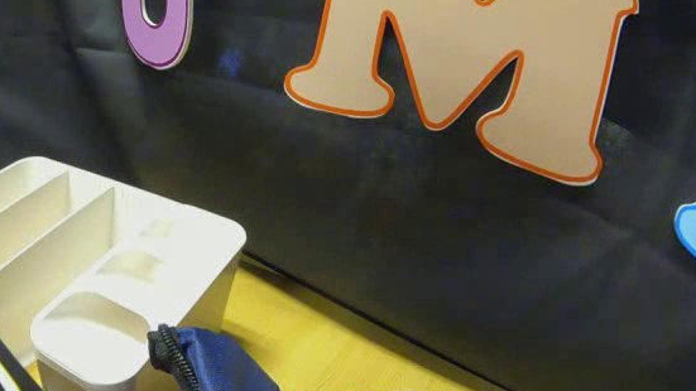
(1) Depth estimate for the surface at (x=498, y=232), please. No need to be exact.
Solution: 47 cm, roughly.
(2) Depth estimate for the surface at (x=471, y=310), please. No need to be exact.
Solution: 52 cm, roughly.
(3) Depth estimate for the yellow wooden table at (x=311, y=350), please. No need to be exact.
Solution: 52 cm, roughly.
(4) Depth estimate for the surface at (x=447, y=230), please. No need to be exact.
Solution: 49 cm, roughly.
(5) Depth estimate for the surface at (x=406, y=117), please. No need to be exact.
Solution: 45 cm, roughly.
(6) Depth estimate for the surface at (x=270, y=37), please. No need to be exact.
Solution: 44 cm, roughly.
